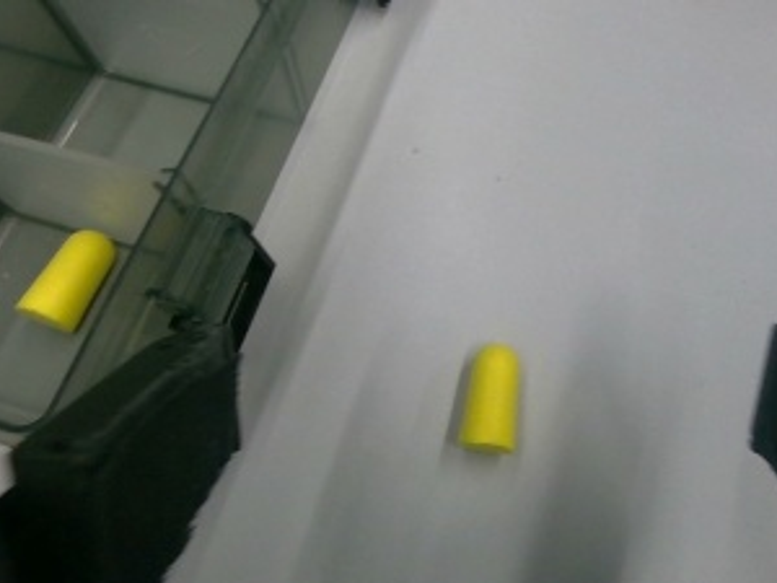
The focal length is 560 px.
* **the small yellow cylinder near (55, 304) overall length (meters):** 0.025
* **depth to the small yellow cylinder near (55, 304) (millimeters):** 127
